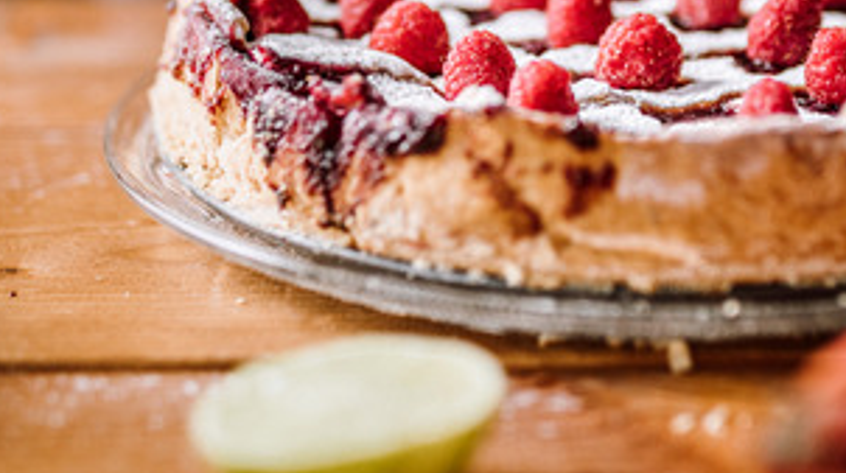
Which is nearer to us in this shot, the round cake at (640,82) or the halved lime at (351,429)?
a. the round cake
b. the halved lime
b.
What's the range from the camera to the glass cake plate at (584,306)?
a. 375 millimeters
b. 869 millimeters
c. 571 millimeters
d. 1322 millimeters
c.
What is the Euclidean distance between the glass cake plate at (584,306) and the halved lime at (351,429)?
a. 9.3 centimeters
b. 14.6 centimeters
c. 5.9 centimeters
a.
